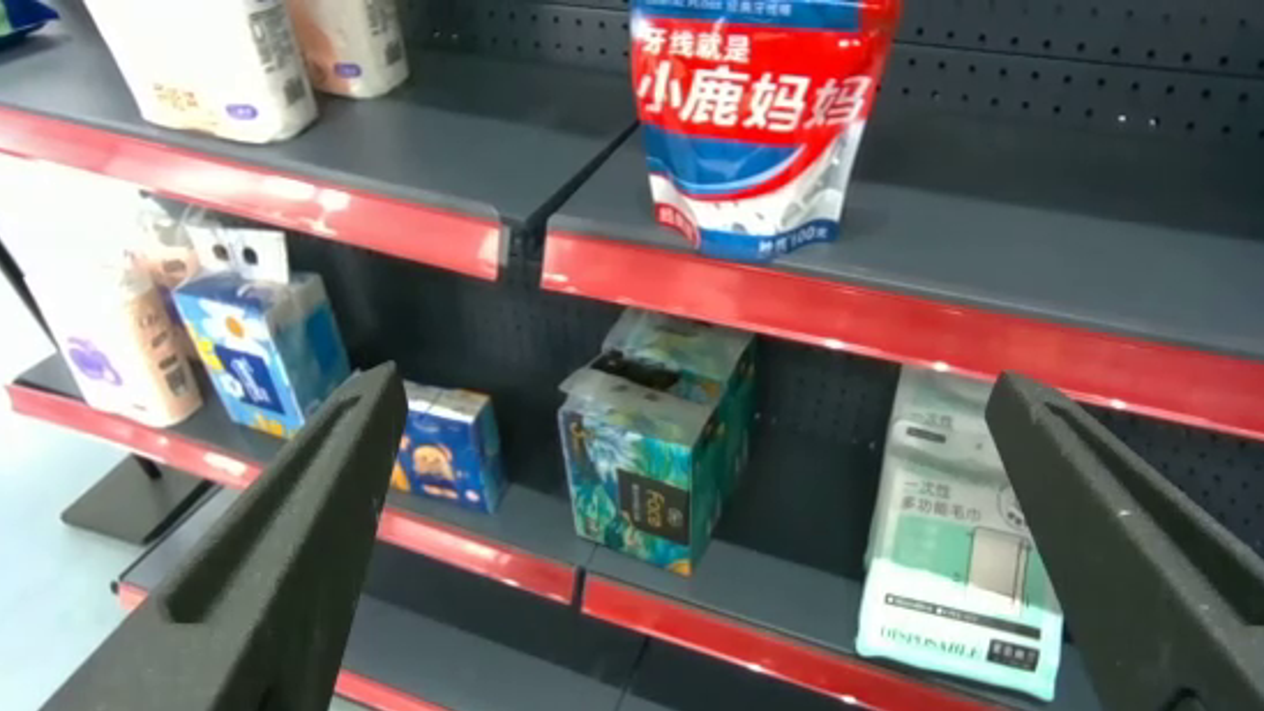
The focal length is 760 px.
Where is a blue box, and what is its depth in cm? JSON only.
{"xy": [448, 462], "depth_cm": 76.9}
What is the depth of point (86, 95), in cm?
64.8
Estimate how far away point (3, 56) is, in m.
0.721
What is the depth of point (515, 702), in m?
1.008
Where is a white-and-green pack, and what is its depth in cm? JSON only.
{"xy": [960, 610], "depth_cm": 68.6}
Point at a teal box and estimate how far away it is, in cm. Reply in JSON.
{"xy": [264, 326], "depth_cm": 76.1}
